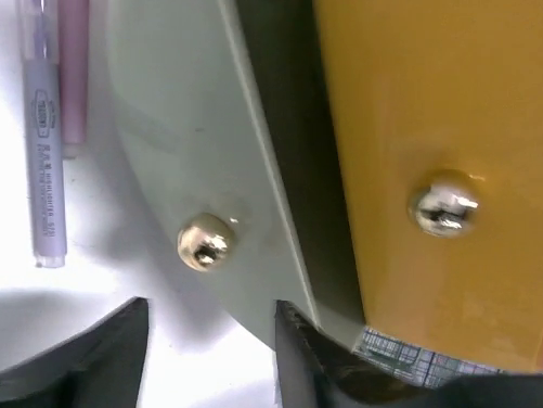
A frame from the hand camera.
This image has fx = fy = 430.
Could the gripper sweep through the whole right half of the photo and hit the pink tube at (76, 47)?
no
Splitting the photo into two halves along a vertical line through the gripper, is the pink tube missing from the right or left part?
right
